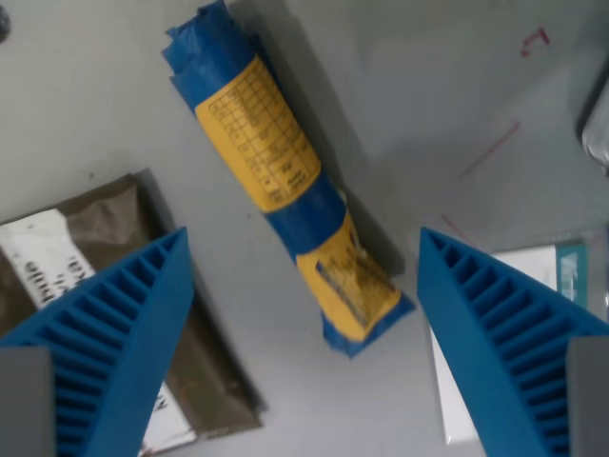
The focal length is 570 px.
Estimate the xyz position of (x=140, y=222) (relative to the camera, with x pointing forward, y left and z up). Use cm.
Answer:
(25.4, 7.3, 0.5)

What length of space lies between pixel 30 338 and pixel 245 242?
6.63 inches

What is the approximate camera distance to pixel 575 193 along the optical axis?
252mm

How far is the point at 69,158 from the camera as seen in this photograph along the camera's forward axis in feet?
0.830

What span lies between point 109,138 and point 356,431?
0.192 m

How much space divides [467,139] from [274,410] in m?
0.169

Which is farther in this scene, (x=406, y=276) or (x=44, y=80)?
(x=406, y=276)

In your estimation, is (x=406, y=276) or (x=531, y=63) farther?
(x=406, y=276)

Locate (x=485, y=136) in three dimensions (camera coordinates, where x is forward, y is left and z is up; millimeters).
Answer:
(243, -75, 41)

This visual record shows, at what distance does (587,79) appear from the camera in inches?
9.16

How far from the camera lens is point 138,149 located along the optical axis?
0.821 feet

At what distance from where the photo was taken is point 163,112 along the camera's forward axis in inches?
9.58

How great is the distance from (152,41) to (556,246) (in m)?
0.195

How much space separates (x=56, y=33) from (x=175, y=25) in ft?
0.159

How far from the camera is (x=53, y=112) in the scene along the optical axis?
0.245m

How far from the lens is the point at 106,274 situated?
0.120 metres

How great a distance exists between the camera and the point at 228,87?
0.677ft

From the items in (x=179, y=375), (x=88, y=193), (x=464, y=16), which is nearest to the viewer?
(x=464, y=16)

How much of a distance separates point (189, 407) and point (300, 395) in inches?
2.24

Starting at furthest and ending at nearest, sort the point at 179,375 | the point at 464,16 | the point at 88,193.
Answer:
the point at 179,375 → the point at 88,193 → the point at 464,16

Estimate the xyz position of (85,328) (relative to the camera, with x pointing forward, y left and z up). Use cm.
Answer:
(10.9, 4.2, -1.8)

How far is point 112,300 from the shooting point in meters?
0.119

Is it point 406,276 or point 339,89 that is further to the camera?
point 406,276
